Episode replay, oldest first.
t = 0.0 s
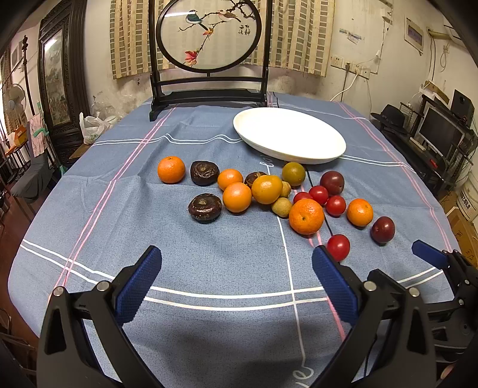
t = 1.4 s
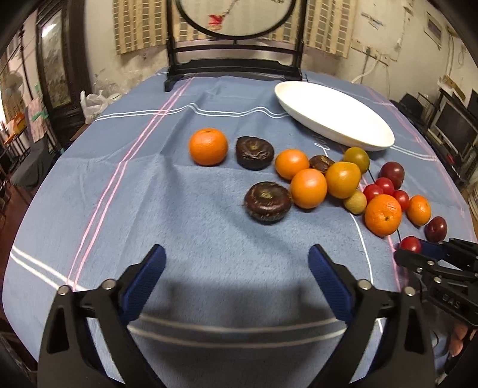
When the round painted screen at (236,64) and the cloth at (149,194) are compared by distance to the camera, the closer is the cloth.
